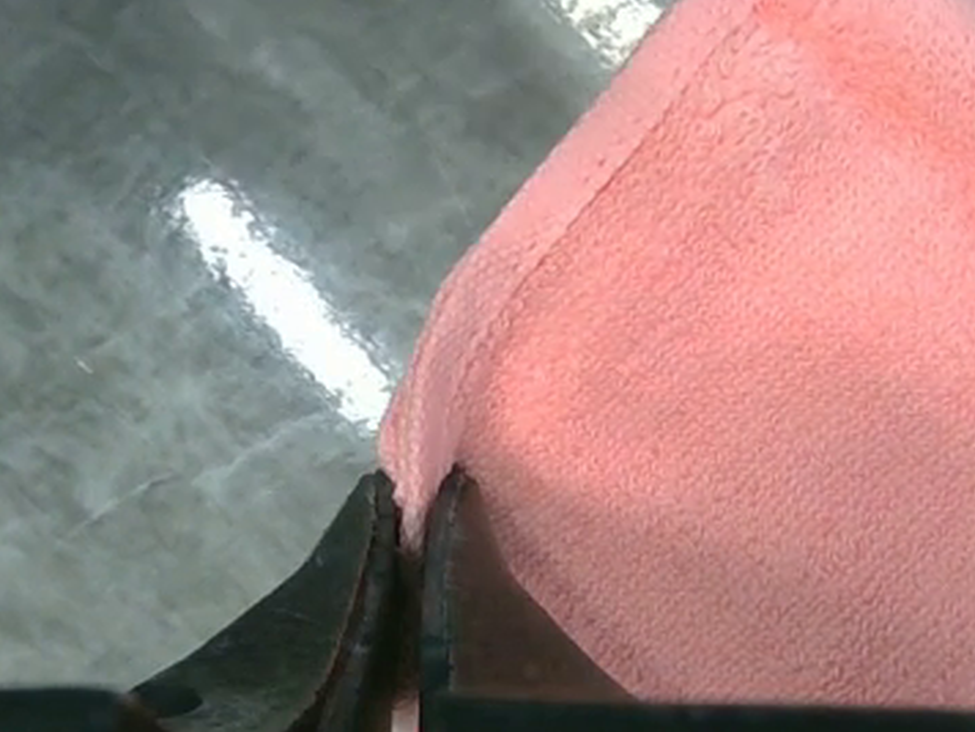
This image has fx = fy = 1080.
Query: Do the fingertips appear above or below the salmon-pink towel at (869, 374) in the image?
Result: Below.
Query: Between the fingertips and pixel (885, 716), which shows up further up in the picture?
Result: The fingertips.
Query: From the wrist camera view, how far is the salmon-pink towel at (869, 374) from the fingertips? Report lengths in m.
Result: Approximately 0.065 m.
